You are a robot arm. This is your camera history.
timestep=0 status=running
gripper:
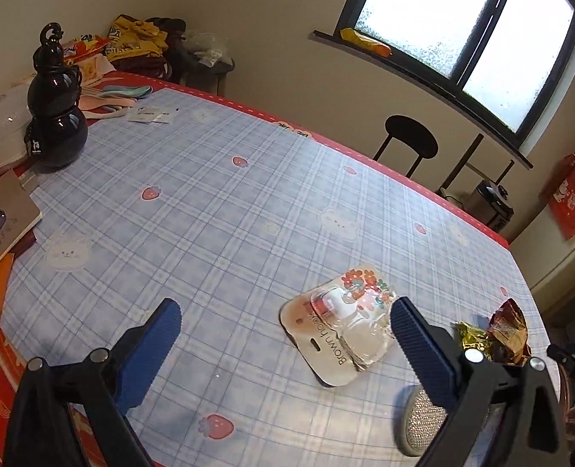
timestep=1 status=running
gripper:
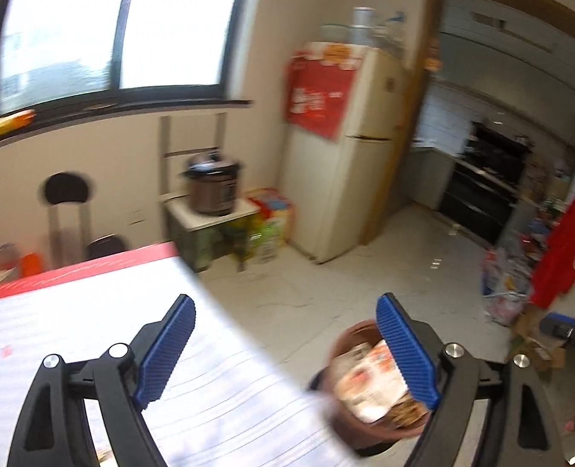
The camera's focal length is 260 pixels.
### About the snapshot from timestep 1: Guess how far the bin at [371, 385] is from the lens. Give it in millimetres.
398 mm

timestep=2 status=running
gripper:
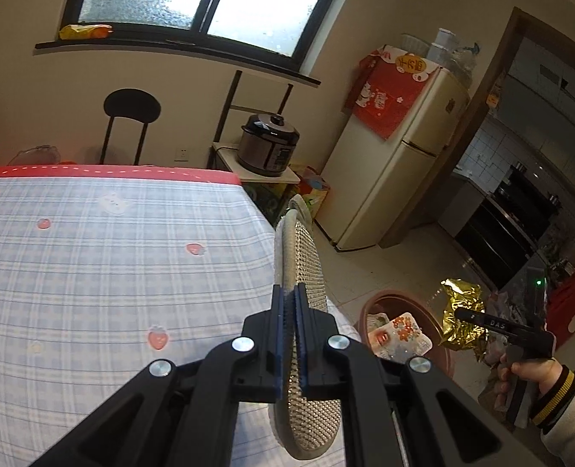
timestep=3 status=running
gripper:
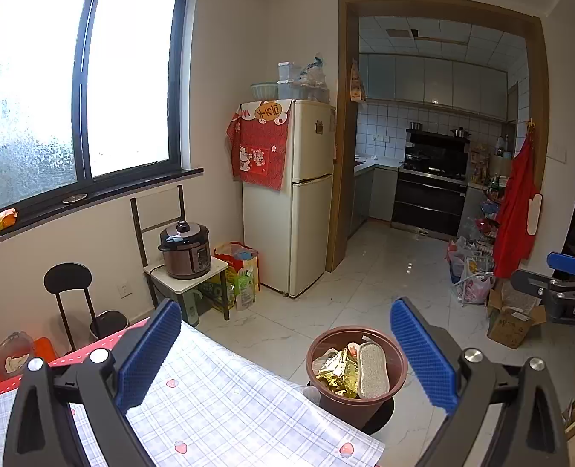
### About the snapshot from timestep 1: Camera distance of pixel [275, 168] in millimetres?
1854 mm

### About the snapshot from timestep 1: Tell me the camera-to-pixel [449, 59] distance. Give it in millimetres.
2248 mm

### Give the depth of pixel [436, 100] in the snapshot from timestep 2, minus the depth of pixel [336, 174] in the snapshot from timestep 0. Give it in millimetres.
631 mm

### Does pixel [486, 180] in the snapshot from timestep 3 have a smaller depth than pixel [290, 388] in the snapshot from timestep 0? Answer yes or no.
No

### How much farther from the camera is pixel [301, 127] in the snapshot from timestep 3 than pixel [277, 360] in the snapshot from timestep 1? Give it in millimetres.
335 mm

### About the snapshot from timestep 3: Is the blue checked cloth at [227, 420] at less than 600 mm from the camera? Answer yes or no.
Yes

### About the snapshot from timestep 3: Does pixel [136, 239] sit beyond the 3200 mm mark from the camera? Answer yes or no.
No

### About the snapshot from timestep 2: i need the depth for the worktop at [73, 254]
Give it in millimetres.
281 mm

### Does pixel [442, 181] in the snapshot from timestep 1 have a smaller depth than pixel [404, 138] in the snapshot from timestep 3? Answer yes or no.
Yes

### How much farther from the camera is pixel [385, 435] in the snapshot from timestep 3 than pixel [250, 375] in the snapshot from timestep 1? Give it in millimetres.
590 mm

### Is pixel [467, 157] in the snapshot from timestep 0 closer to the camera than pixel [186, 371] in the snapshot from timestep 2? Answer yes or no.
No

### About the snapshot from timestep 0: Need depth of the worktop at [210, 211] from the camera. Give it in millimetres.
334 mm

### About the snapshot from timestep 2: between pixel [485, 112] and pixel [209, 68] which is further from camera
Pixel [485, 112]

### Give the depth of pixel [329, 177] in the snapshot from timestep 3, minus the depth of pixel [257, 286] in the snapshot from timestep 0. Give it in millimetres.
1593 mm

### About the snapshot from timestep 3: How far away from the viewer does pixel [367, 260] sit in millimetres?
2478 mm

